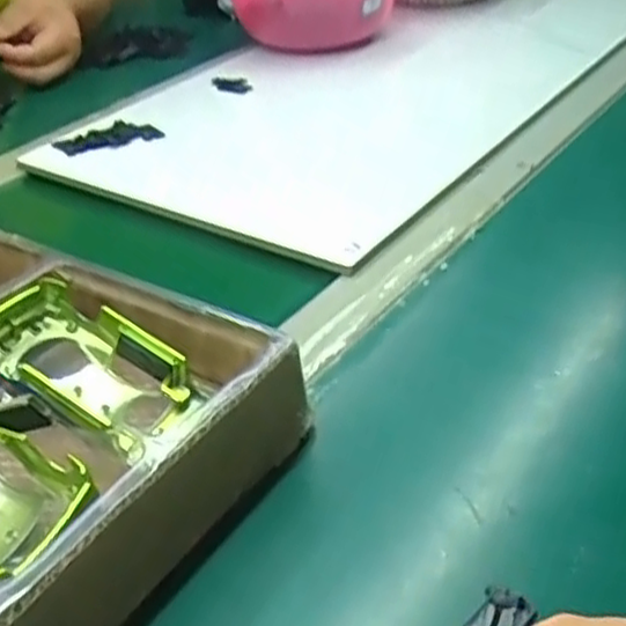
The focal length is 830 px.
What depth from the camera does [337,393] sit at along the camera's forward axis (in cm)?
41.2

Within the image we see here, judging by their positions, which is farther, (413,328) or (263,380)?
(413,328)

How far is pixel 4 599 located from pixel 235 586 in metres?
0.095

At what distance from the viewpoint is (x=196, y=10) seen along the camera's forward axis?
0.971 meters

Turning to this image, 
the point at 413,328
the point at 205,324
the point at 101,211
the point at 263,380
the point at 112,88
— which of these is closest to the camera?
the point at 263,380

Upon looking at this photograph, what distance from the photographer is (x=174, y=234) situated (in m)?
0.557

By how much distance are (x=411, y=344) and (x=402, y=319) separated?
1.4 cm

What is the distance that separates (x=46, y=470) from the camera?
12.95 inches

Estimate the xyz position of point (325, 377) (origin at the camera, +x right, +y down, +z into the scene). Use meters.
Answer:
(0.006, 0.033, 0.418)

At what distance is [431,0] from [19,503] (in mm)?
758

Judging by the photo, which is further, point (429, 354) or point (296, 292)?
point (296, 292)

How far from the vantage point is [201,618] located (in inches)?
12.24

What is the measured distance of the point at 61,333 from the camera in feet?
1.355

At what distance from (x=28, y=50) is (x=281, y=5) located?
0.242 m

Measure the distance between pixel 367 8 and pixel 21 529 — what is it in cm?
60.8

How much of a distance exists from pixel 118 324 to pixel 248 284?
16.0 centimetres

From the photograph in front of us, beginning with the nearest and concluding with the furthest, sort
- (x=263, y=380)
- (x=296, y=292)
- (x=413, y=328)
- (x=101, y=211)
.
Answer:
1. (x=263, y=380)
2. (x=413, y=328)
3. (x=296, y=292)
4. (x=101, y=211)

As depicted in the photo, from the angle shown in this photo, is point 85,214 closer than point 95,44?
Yes

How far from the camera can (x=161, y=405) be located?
0.396m

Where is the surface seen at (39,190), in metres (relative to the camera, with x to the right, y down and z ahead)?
(-0.211, -0.095, 0.630)

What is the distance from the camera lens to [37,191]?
24.84 inches

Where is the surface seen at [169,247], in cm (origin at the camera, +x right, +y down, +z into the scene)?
(-9.8, -4.5, 55.9)

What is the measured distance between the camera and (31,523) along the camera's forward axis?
0.332 m
